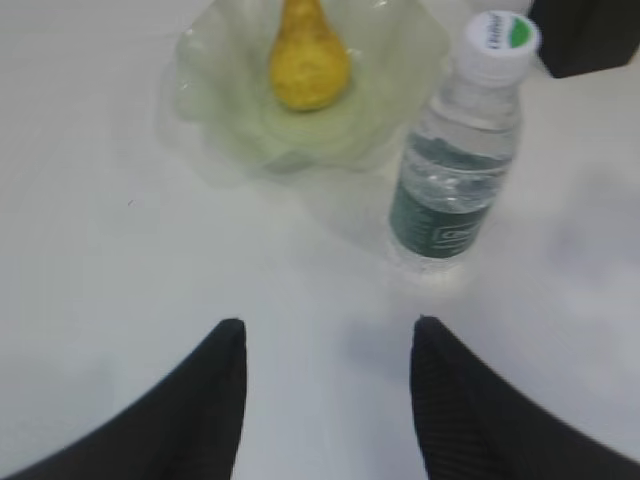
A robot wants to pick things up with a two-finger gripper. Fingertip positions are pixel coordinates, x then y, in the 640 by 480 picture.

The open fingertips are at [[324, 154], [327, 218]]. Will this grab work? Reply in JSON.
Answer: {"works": false, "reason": "slips"}

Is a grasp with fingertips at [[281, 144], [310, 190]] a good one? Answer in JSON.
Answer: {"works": true}

